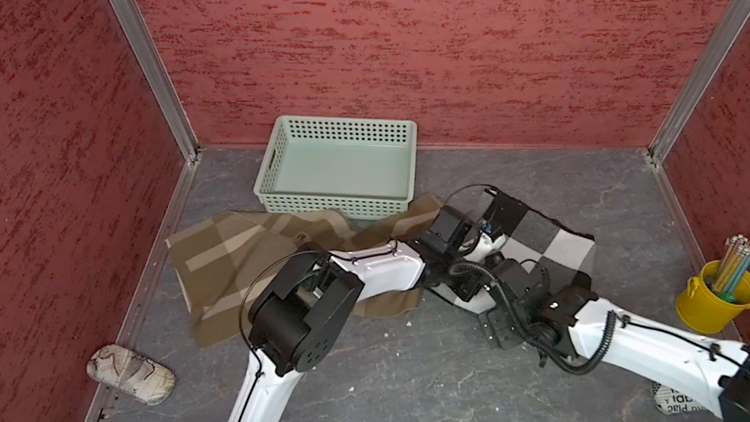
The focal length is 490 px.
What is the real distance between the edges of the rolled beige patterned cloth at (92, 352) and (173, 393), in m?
0.169
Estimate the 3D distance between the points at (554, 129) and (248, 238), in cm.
77.5
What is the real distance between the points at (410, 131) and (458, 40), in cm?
25.3
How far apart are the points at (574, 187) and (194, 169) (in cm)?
93.2
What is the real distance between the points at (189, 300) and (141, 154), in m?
0.339
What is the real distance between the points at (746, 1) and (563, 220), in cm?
55.1
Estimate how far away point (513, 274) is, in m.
0.697
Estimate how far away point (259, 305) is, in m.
0.578
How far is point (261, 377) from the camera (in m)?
0.585
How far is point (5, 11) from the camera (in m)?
0.689
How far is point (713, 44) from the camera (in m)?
1.020
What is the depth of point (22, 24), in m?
0.722
